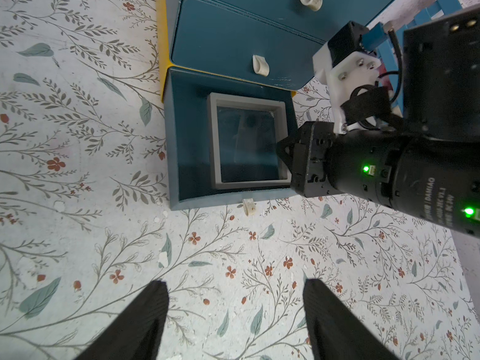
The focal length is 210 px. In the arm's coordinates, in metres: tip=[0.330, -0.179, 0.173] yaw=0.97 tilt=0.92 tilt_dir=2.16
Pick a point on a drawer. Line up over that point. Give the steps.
Drawer: pixel (219, 38)
Where the gripper would land: (176, 269)
Gap right in the picture ≈ -0.001 m
Gap up in the picture ≈ 0.198 m
Picture right, in the arm's axes = (cos(yaw), sin(yaw)) = (cos(0.97), sin(0.97)) = (0.565, 0.825)
Picture up, in the arm's axes = (-sin(yaw), cos(yaw)) = (-0.825, 0.565)
Move = gap right × picture right + gap up × picture up = -0.001 × (0.565, 0.825) + 0.198 × (-0.825, 0.565) = (-0.164, 0.111) m
Goal = tip + move = (0.330, -0.179) + (-0.164, 0.111) = (0.166, -0.068) m
Length of the move = √((-0.164)² + 0.111²) = 0.198 m
Already lined up (within 0.02 m)? 0.198 ≥ 0.02, so no
